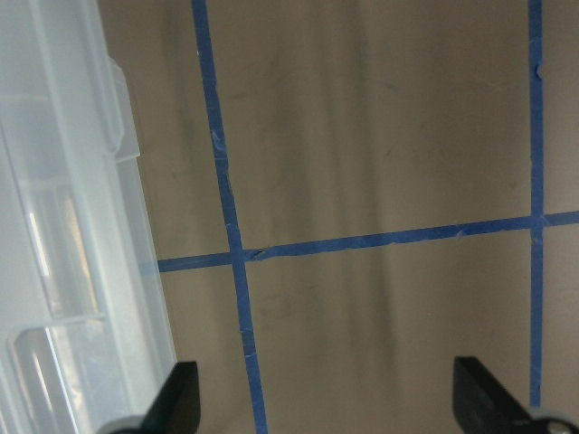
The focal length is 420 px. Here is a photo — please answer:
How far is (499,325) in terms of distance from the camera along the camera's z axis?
1.146ft

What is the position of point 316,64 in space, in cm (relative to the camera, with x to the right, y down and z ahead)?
(1.8, -10.9, 30.2)

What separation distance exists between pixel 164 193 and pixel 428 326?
237 millimetres

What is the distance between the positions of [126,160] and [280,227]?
0.12m

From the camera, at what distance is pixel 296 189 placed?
32.0 centimetres

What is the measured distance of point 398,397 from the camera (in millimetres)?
360

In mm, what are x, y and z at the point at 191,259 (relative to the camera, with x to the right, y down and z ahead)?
(-78, 33, 328)

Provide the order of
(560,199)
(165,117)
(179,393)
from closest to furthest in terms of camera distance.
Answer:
(179,393)
(165,117)
(560,199)

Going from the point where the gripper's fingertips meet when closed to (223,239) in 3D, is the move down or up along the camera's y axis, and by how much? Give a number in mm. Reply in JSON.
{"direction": "up", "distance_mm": 40}

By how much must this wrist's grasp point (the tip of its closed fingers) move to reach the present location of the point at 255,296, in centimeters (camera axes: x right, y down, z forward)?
(-4.0, 0.6, 17.6)

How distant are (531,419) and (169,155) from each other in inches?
10.68

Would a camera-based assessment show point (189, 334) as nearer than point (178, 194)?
No

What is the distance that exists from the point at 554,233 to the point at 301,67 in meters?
0.24

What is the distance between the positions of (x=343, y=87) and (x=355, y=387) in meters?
0.24

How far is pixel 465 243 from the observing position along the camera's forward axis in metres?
0.33

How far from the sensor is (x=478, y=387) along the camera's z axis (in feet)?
0.41

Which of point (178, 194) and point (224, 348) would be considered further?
point (224, 348)

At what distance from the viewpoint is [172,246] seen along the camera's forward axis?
0.33 meters

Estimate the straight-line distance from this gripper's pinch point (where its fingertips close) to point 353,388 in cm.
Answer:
21.9

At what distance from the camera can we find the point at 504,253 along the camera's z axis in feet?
1.10

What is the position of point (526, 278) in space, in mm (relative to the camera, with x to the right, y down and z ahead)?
(191, 50, 341)

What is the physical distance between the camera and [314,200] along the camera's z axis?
0.32 m

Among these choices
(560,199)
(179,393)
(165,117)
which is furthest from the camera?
(560,199)

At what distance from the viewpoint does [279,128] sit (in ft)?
1.02

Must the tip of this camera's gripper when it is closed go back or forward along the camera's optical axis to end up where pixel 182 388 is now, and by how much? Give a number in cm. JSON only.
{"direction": "back", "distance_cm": 3.4}

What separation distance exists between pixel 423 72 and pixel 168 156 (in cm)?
19.6

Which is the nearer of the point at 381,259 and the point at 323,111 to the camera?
the point at 323,111
